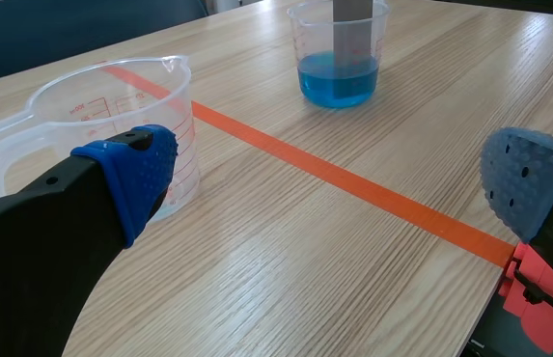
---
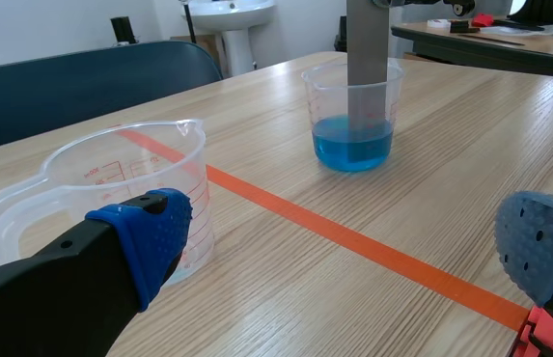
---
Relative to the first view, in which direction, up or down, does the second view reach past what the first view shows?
Up
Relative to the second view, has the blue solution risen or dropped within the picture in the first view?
Risen
